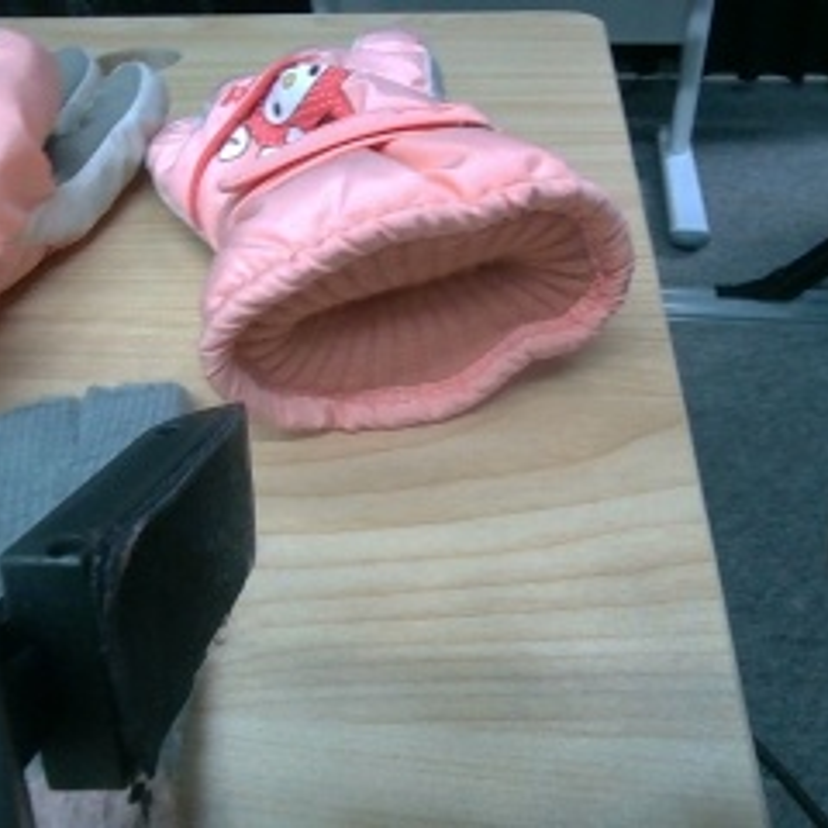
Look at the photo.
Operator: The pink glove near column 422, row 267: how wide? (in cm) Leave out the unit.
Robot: 7.9
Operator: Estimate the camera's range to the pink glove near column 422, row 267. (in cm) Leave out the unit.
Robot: 15.8
